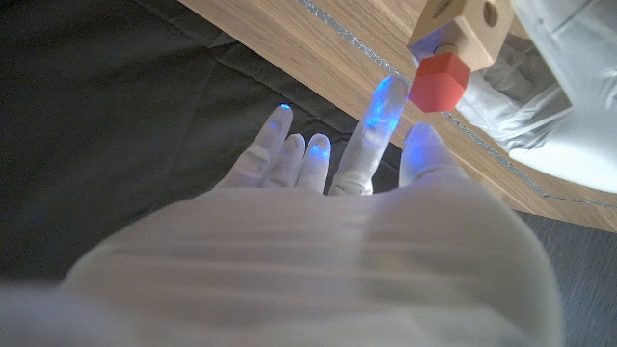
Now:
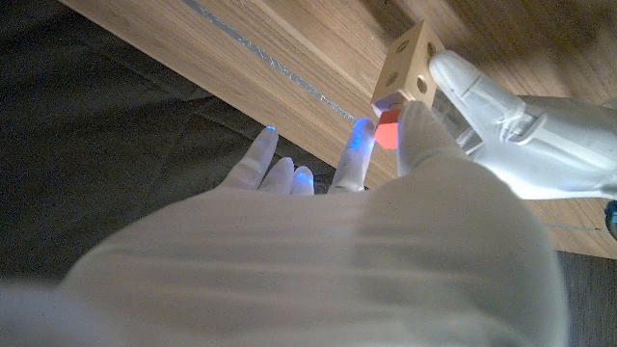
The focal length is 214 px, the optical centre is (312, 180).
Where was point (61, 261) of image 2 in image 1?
[112, 202]
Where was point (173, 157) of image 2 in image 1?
[199, 109]
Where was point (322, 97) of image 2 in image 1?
[353, 40]
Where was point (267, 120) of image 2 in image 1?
[293, 69]
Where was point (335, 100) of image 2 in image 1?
[369, 44]
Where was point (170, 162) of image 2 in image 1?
[196, 114]
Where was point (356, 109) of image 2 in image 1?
[393, 54]
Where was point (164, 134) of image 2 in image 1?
[189, 85]
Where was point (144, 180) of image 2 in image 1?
[174, 132]
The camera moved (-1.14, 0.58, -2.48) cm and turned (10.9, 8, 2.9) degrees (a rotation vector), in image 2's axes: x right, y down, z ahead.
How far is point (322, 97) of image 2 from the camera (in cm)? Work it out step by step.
Same point in image 1: (353, 40)
Lens distortion: small, but non-square pixels can throw off triangulation
Depth ~ 38.5 cm
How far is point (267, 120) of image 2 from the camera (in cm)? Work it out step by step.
Same point in image 1: (293, 69)
Lens distortion: small, but non-square pixels can throw off triangulation
Depth ~ 54.7 cm
